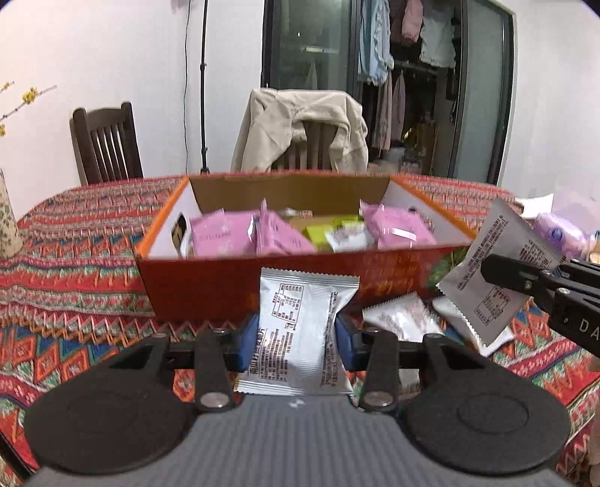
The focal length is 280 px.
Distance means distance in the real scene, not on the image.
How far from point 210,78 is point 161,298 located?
5.689 ft

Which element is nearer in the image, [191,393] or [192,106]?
[191,393]

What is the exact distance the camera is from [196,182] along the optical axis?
0.386m

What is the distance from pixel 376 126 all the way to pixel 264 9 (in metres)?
1.980

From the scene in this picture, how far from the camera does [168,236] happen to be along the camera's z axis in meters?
0.262

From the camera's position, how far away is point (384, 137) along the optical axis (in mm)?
2945

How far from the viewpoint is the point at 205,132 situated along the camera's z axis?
5.309 feet

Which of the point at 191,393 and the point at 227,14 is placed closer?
the point at 191,393

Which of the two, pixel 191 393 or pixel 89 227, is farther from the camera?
pixel 89 227

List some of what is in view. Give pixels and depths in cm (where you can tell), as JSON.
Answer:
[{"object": "purple pack", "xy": [558, 232]}, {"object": "patterned red tablecloth", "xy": [74, 239], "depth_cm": 34.6}, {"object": "silver snack packet", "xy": [300, 330], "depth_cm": 14.4}, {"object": "orange cardboard box", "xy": [210, 284], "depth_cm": 21.0}]

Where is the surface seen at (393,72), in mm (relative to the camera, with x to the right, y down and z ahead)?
(1098, -2030, 2614)

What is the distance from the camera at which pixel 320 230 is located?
1.133 feet

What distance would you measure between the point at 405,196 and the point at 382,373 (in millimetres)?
364

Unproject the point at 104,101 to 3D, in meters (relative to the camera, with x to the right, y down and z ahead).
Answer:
(-0.699, -0.536, 0.727)

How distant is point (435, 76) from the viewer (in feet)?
9.726

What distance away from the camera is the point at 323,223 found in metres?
0.424

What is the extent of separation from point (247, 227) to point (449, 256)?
0.634 feet

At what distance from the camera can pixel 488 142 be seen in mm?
2107
